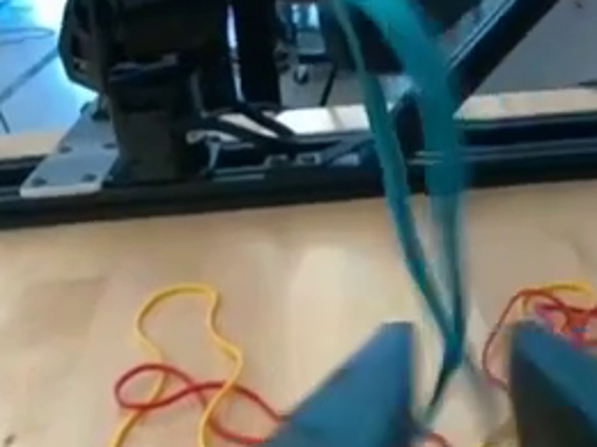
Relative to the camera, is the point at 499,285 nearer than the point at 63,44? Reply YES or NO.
YES

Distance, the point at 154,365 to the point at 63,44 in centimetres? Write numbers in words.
twenty-one centimetres

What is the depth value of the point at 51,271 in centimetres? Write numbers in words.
forty-three centimetres

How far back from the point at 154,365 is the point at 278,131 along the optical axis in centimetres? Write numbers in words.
eighteen centimetres

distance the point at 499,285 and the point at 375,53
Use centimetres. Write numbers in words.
twenty-eight centimetres

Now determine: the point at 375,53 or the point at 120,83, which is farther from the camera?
the point at 120,83

